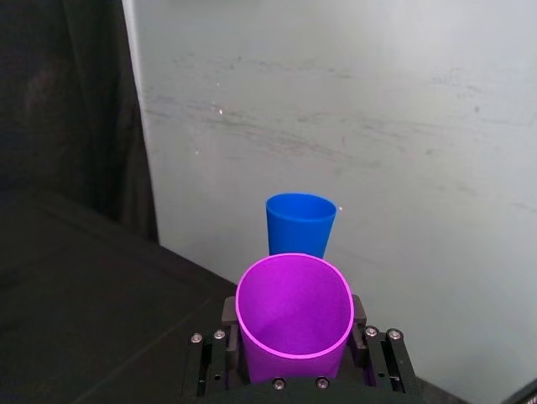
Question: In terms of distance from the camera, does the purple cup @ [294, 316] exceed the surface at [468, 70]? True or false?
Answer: False.

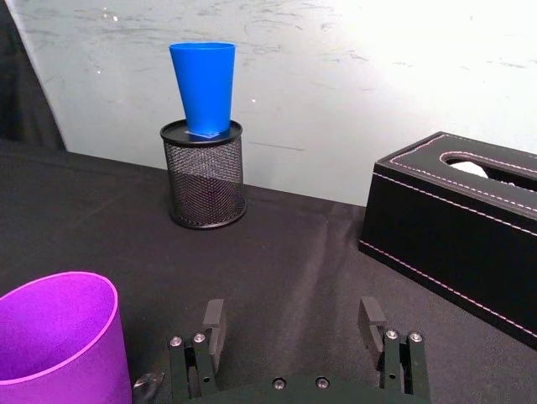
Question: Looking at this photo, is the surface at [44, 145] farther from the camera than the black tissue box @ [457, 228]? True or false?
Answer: True.

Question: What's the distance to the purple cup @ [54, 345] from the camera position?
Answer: Approx. 19 cm.

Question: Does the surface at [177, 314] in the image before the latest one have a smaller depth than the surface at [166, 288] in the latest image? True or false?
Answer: False.

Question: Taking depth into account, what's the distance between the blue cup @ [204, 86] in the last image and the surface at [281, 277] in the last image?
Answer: Approx. 19 cm.

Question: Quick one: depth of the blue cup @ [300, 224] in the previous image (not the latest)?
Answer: Approx. 27 cm.

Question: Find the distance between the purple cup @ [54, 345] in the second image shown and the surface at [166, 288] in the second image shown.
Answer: Approx. 10 cm.

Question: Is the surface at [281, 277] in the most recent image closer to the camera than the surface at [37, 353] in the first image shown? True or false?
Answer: True.

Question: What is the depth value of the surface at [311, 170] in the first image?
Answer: Approx. 66 cm.

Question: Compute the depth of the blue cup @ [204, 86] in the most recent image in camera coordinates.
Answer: Approx. 31 cm.

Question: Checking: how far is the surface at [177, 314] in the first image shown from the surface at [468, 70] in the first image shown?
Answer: Approx. 51 cm.

